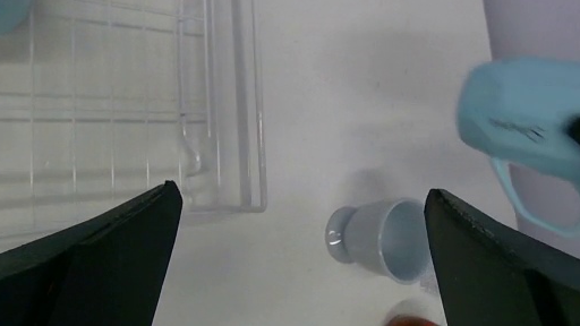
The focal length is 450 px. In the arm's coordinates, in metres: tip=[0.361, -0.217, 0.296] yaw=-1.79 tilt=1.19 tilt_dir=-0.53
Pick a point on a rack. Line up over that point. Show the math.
Rack: at (122, 89)
Spot straight below the gripper: (107, 215)
Gap right in the image ≈ 0.001 m
Gap up in the image ≈ 0.109 m
Image right, in the arm's axes = (cos(yaw), sin(yaw)) = (cos(-1.79), sin(-1.79)) = (-0.217, -0.976)
Image up, in the arm's axes = (-sin(yaw), cos(yaw)) = (0.976, -0.217)
Move = gap right * image right + gap up * image up = 0.001 * (-0.217, -0.976) + 0.109 * (0.976, -0.217) = (0.106, -0.025) m
New position = tip + move = (0.361, -0.217) + (0.106, -0.025) = (0.467, -0.242) m
Distance to move = sqrt(0.106^2 + (-0.025)^2) = 0.109 m
Lined up before moving (within 0.02 m)? 0.109 >= 0.02, so no
